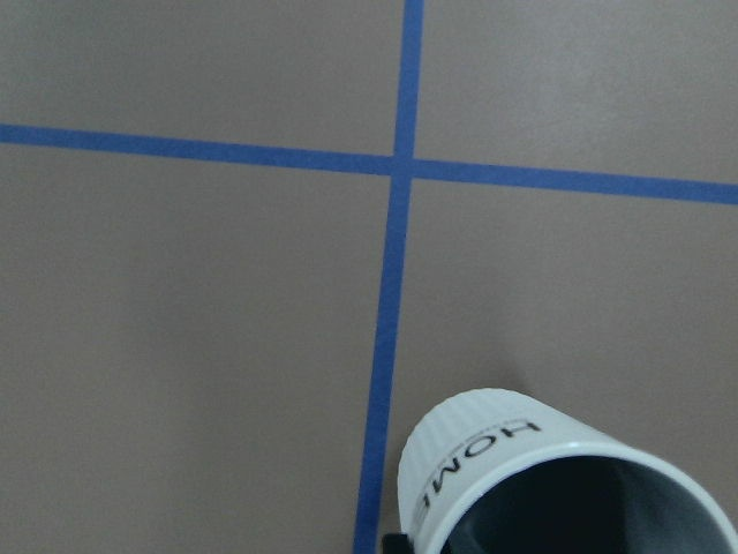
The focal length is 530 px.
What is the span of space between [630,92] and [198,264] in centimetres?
22.5

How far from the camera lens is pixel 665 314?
0.244 metres

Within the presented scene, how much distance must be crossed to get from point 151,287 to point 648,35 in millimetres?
272

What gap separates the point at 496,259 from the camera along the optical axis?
0.250 m

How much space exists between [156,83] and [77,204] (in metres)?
0.072

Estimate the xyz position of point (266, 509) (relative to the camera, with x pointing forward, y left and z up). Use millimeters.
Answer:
(238, 46, -104)

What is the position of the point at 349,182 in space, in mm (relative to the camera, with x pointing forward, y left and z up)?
(258, 10, 45)

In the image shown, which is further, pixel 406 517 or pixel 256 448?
pixel 256 448

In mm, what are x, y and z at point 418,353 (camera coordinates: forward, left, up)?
(245, -22, -36)

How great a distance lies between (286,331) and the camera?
9.80 inches

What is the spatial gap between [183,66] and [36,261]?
0.121 m

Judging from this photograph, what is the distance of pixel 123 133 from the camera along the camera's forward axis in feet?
0.873

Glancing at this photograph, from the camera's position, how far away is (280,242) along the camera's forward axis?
0.837ft

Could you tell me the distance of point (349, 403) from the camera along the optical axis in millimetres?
243

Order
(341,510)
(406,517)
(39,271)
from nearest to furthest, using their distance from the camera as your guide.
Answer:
(406,517)
(341,510)
(39,271)

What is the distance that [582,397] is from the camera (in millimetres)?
240

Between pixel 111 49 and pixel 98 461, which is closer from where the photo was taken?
pixel 98 461

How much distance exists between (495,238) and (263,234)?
0.110m

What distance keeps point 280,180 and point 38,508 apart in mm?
187

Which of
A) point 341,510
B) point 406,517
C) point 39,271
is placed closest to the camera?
point 406,517

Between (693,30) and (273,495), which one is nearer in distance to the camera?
(273,495)

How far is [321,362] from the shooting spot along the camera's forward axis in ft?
0.808

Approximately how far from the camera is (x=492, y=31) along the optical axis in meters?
0.266
